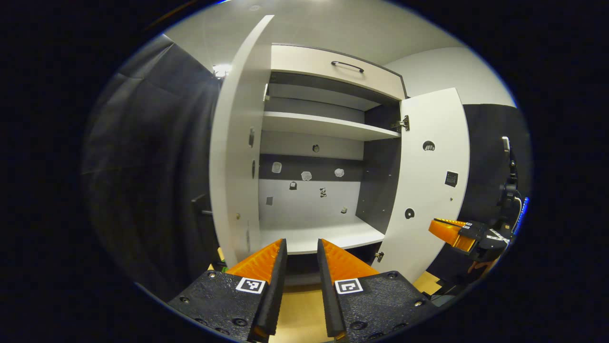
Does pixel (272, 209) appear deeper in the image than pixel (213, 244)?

Nope.

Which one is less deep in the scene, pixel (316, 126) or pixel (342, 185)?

Pixel (316, 126).

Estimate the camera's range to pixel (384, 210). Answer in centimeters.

54.4cm.

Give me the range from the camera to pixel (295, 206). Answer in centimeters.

67.8cm.

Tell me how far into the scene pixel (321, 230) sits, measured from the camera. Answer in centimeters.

59.0cm.

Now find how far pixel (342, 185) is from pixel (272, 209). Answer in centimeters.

35.5cm.

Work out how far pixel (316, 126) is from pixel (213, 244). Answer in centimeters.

106.8cm.

